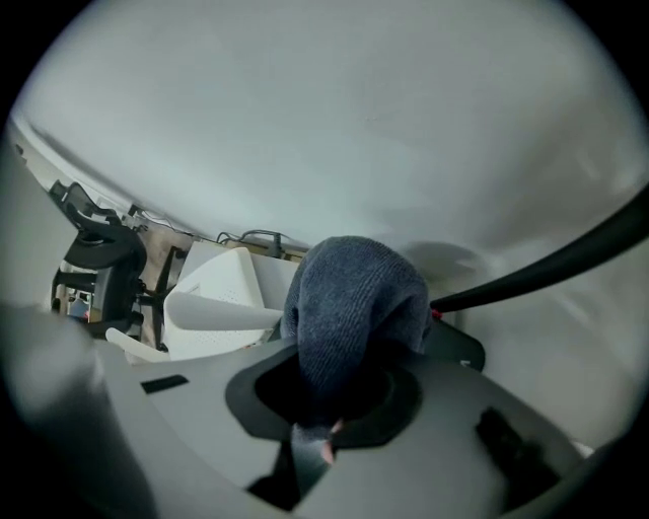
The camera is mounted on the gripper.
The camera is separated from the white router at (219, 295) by 0.156 m.
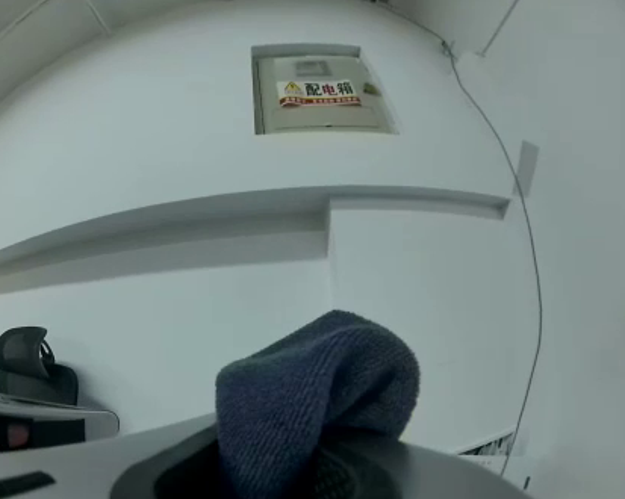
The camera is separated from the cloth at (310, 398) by 0.059 m.
